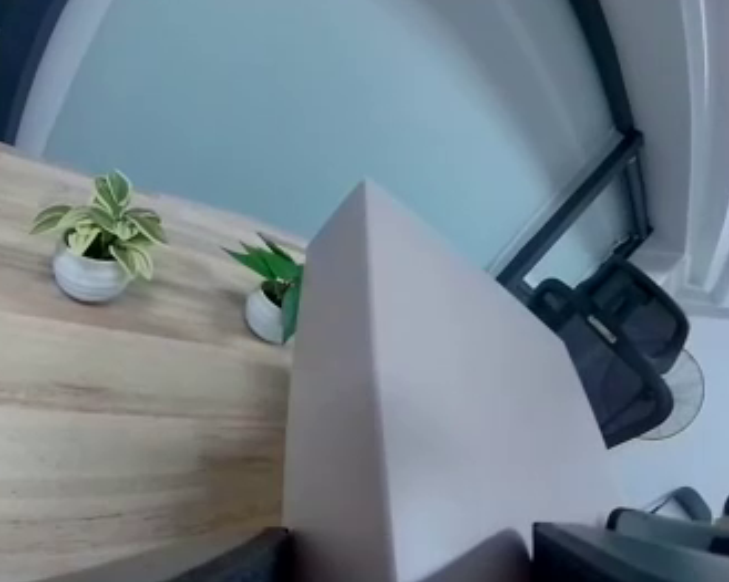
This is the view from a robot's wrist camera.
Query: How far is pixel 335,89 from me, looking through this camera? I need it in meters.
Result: Roughly 0.779 m from the viewpoint.
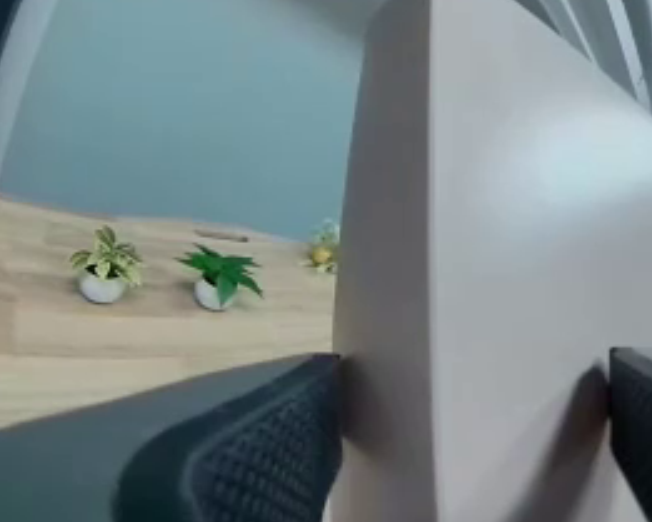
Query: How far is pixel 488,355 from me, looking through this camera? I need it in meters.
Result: Roughly 0.072 m from the viewpoint.
